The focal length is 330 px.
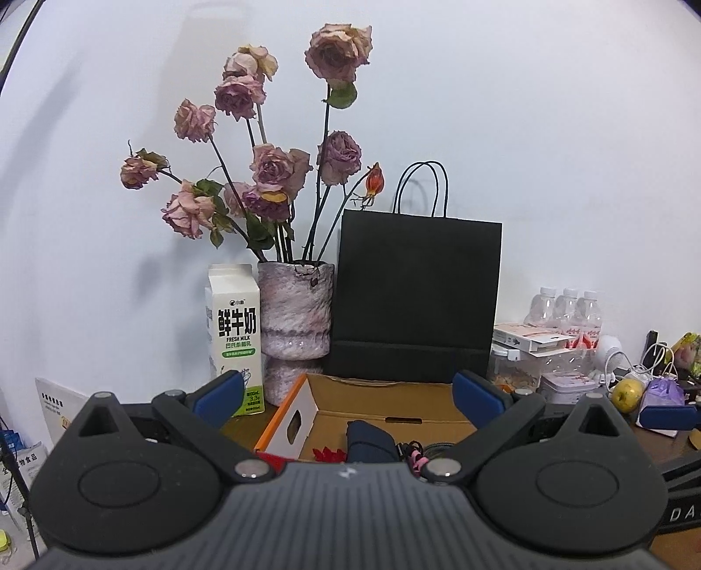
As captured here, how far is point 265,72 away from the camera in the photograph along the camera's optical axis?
1.213 ft

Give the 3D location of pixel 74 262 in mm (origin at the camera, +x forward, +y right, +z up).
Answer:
(611, -698, 74)

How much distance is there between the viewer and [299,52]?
1.787 ft

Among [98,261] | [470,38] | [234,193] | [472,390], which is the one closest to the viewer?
[472,390]

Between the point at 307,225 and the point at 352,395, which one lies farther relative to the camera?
the point at 307,225

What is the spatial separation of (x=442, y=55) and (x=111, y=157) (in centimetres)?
78.2

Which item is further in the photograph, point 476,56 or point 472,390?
point 476,56

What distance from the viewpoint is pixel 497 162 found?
560 mm

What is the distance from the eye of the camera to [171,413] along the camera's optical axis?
7.8 cm

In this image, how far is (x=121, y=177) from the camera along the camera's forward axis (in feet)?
1.276

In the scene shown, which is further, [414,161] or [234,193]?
[414,161]

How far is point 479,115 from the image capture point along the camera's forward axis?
54.9 centimetres

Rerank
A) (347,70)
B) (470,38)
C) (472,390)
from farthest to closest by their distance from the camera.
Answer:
1. (470,38)
2. (347,70)
3. (472,390)

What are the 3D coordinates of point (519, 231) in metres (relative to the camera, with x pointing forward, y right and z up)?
(0.576, 0.337, 0.120)

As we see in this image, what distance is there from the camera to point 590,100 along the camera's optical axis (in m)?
0.519

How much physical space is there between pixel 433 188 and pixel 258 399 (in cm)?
48.0

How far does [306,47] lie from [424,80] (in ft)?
0.842

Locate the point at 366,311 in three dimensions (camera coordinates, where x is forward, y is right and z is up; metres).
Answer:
(0.495, 0.027, -0.029)

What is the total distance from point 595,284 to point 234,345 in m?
0.734

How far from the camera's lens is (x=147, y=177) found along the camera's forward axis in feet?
1.365

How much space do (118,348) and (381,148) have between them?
2.407 ft

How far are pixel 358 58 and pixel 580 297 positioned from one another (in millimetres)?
631

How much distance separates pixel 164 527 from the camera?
37 mm
